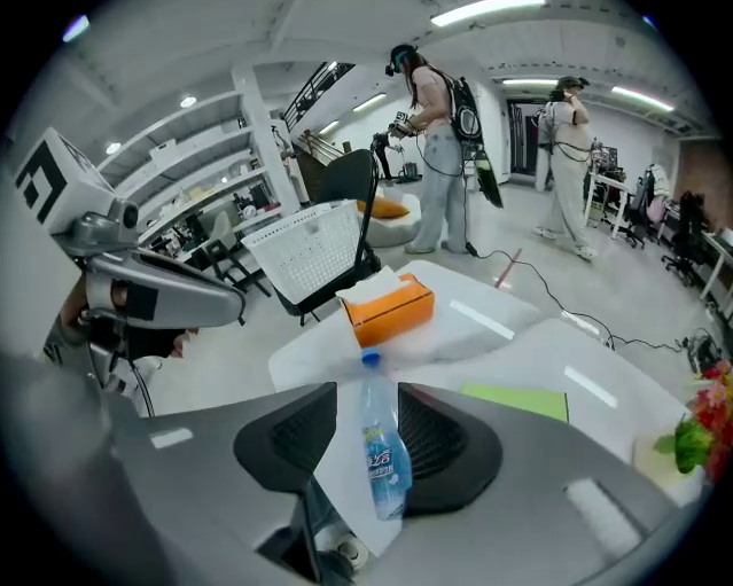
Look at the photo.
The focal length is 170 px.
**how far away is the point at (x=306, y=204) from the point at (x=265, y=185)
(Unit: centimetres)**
Roughly 213.4cm.

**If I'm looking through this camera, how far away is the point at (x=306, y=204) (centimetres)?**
Looks like 366.5cm.

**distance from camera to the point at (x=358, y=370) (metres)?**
About 0.284m.

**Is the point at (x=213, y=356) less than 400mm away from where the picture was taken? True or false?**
False.

